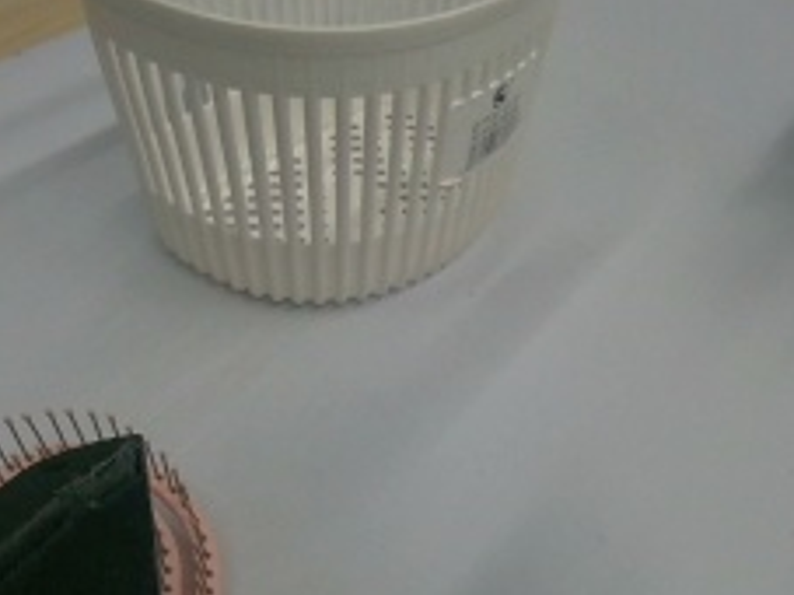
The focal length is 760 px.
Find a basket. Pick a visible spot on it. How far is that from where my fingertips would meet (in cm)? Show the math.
Where the fingertips would meet: at (519, 463), depth: about 11.4 cm
Basket: at (323, 110), depth: about 21.1 cm
Ahead = object depth - fingertip depth = 21.1 - 11.4 = 9.7 cm
Right of the fingertips: about -4.6 cm
Down from the fingertips: about -9.2 cm
Straight-line distance = sqrt(ahead^2 + right^2 + down^2) = sqrt(9.7^2 + (-4.6)^2 + (-9.2)^2) = 14.1 cm
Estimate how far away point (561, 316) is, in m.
0.284
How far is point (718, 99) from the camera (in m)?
0.396
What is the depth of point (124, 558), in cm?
8.0
